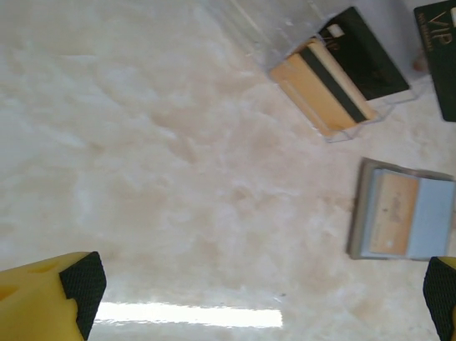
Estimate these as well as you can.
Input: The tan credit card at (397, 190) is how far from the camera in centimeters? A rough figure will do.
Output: 36 cm
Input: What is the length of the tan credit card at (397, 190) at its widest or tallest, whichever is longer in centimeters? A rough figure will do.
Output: 9 cm
